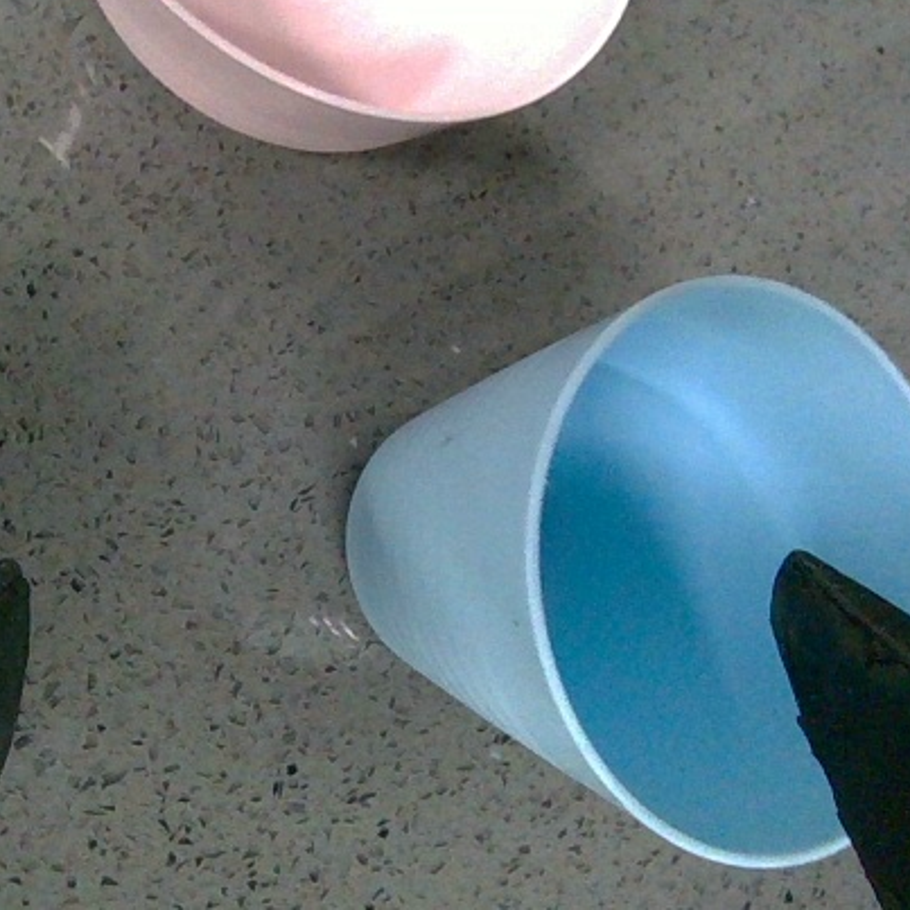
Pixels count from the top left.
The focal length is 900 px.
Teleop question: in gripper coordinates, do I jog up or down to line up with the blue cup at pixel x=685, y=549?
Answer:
It's down.
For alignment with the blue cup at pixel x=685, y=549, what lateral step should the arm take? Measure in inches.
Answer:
Looks like 2.2 in to the right.
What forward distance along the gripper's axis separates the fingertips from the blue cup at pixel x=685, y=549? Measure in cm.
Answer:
Something like 4.8 cm.
